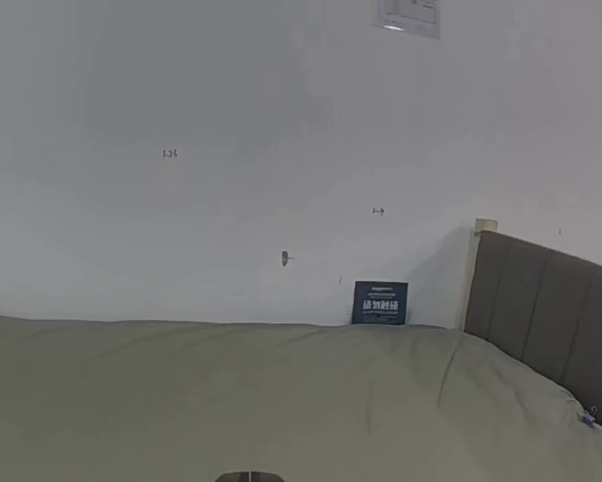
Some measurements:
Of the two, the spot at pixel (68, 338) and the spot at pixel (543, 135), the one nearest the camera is the spot at pixel (68, 338).
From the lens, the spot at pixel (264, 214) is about 4.0 feet away.
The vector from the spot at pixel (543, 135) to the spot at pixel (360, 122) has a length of 2.3 feet.
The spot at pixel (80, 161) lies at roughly 3.6 feet from the camera.
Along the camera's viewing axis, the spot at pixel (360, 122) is 4.0 feet out.
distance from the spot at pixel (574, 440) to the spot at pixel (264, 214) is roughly 3.1 feet
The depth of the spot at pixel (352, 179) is 4.1 feet.
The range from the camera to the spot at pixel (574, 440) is 2.0 feet.
